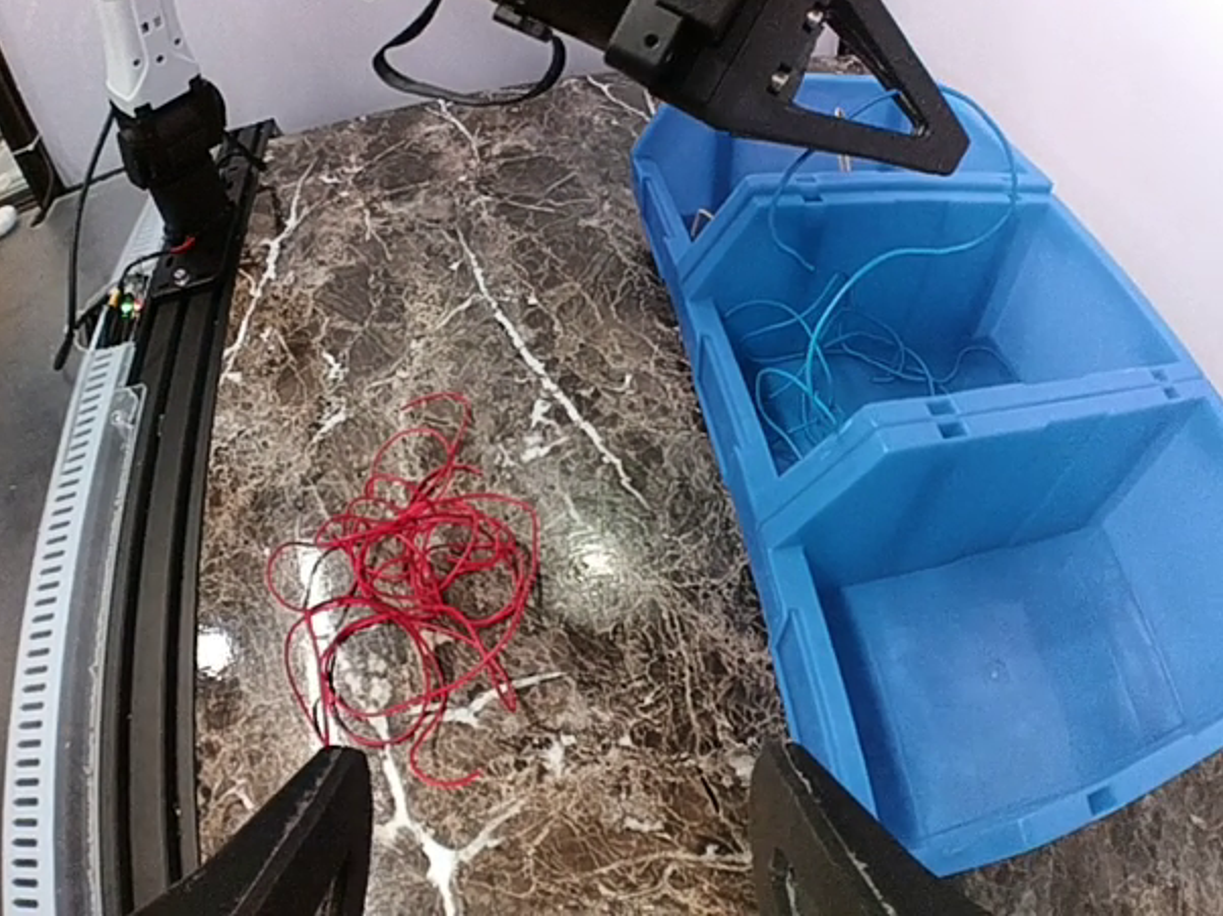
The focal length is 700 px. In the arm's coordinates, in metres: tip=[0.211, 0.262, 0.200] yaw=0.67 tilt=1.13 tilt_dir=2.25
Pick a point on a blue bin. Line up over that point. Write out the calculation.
Blue bin: pixel (994, 590)
Going straight down, the gripper lands at: (578, 863)
Gap right in the picture ≈ 0.212 m
Gap up in the picture ≈ 0.106 m
Picture right, in the arm's axes = (cos(yaw), sin(yaw)) = (cos(0.67), sin(0.67)) = (0.784, 0.621)
Picture up, in the arm's axes = (-sin(yaw), cos(yaw)) = (-0.621, 0.784)
Move = gap right × picture right + gap up × picture up = 0.212 × (0.784, 0.621) + 0.106 × (-0.621, 0.784) = (0.100, 0.215) m
New position = tip + move = (0.211, 0.262) + (0.100, 0.215) = (0.311, 0.477) m
Length of the move = √(0.100² + 0.215²) = 0.237 m
Lined up before moving (within 0.02 m)? 0.237 ≥ 0.02, so no
